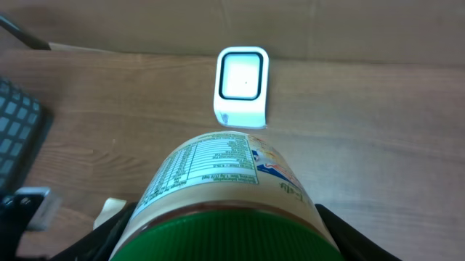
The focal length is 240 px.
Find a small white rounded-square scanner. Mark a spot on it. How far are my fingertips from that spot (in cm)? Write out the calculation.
Where the fingertips would meet: at (229, 216), depth ≈ 9.5 cm
Small white rounded-square scanner: at (241, 83), depth ≈ 38.7 cm
Ahead = object depth − fingertip depth = 38.7 − 9.5 = 29.2 cm
Right of the fingertips ≈ 1.8 cm
Down from the fingertips ≈ -11.2 cm
Distance = √(ahead² + right² + down²) = √(29.2² + 1.8² + (-11.2)²) = 31.3 cm
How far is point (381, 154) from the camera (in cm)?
36.8
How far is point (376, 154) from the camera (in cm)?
37.0
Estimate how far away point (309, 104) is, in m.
0.426
